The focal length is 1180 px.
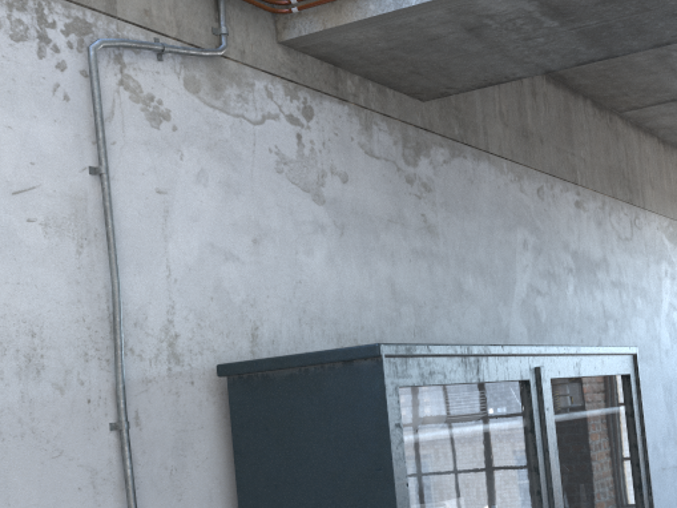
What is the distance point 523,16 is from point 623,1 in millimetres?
346

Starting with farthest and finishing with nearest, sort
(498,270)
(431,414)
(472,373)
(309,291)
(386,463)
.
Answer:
(498,270), (309,291), (472,373), (431,414), (386,463)

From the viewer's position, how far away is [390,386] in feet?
11.0

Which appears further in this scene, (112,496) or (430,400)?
(430,400)

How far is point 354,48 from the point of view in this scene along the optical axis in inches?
171

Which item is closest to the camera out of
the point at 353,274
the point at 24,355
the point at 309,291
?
the point at 24,355

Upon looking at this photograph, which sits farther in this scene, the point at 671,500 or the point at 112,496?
the point at 671,500

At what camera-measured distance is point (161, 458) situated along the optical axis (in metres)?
3.37

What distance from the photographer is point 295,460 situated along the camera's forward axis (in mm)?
3427

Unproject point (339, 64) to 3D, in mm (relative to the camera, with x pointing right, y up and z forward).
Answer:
(10, 711, 4527)

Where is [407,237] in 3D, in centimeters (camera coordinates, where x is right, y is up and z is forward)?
(28, 7, 484)

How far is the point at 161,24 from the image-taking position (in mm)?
3691

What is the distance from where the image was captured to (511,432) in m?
4.06

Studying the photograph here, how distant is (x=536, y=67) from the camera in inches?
187

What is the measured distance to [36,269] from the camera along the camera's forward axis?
3096mm

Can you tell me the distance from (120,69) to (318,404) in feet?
3.65

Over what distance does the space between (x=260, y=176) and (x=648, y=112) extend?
434cm

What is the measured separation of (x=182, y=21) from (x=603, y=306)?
3766 mm

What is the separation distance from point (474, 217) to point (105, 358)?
2.55 m

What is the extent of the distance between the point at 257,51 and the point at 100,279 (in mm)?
1182

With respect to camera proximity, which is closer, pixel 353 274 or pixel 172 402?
pixel 172 402

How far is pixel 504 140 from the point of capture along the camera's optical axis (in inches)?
231

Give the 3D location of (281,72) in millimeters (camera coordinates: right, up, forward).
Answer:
(-194, 631, 4219)
